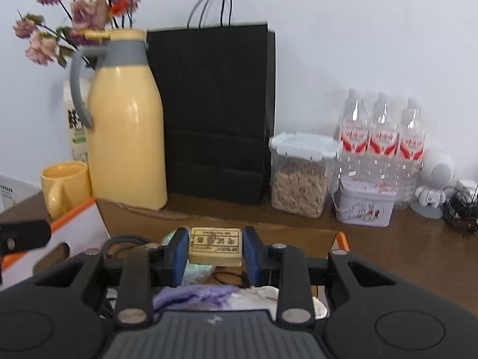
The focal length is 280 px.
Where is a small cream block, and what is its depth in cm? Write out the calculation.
Pixel: (218, 247)
Edge pixels: (215, 227), (215, 265)
Size in the image = 265 - 227 = 38 px
Real size ≈ 1.8 cm
Depth = focal length * real size / size in the image = 280 * 1.8 / 38 = 13.3 cm
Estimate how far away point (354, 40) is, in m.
0.47
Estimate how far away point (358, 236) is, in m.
0.41
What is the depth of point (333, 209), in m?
0.50
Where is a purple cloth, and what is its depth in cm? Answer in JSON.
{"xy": [172, 297], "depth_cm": 16.4}
